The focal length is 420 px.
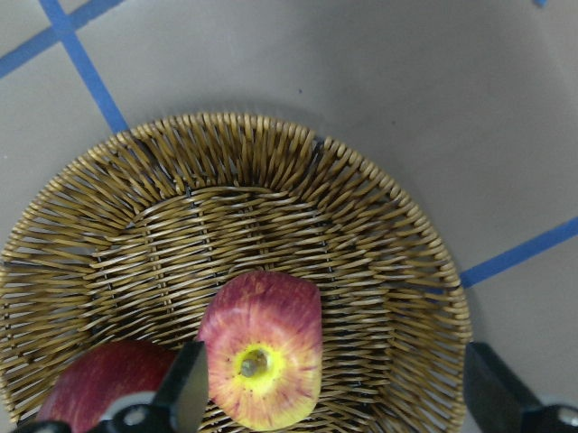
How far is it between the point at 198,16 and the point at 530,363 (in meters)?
0.289

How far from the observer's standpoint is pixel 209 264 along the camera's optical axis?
0.827ft

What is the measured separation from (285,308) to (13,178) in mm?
189

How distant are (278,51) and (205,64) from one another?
0.042m

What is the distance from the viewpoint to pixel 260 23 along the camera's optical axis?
235mm

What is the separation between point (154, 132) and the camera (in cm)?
21.0

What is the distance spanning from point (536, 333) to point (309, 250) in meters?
0.151

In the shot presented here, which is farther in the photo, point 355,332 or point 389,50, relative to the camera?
point 355,332

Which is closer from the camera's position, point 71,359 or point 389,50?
point 389,50

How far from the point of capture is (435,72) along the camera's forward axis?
0.773 feet

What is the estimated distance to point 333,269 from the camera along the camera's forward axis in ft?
0.829

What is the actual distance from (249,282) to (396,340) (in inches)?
4.03

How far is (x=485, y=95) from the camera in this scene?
0.776ft

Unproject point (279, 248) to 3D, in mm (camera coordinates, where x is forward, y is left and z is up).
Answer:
(253, 10, -19)

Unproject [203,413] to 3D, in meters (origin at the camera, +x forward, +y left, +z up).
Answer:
(0.129, 0.029, -0.060)

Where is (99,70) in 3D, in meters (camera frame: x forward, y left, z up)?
(0.244, 0.114, 0.085)

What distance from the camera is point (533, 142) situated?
0.787 ft

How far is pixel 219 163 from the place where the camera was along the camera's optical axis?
0.762 feet

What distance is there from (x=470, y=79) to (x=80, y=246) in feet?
0.794

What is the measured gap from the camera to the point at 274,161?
0.228 m
